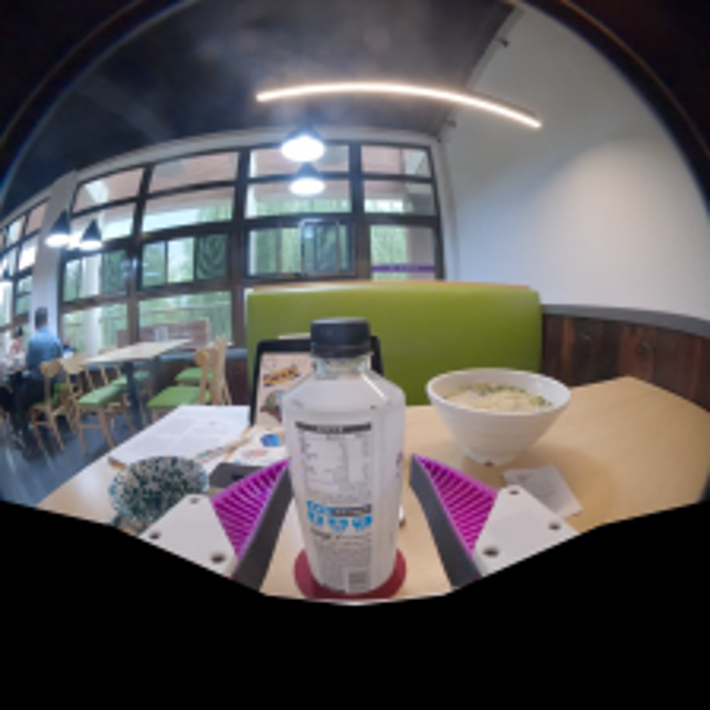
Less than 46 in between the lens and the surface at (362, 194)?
No
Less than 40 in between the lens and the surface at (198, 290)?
No
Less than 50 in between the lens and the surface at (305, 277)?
No
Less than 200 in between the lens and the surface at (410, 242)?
Yes
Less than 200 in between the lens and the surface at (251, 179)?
Yes
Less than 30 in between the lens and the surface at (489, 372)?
Yes
